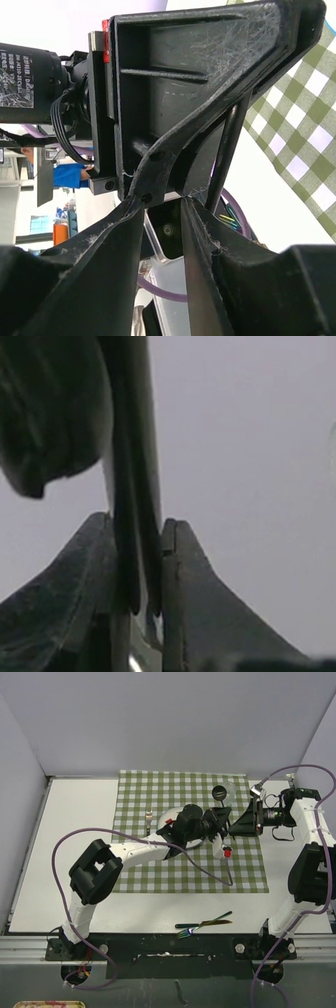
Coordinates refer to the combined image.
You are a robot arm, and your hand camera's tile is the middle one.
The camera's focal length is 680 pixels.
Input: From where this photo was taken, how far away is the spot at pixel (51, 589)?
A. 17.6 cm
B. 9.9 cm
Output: B
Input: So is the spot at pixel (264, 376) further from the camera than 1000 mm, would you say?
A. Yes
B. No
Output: B
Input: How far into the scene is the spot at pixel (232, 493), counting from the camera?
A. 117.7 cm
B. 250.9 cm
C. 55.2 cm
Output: C
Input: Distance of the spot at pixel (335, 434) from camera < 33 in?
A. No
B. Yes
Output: B
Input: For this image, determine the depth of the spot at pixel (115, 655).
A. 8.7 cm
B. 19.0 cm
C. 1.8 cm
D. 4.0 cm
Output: A
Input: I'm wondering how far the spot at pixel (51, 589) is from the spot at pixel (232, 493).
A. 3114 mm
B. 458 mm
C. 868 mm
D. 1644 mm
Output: B
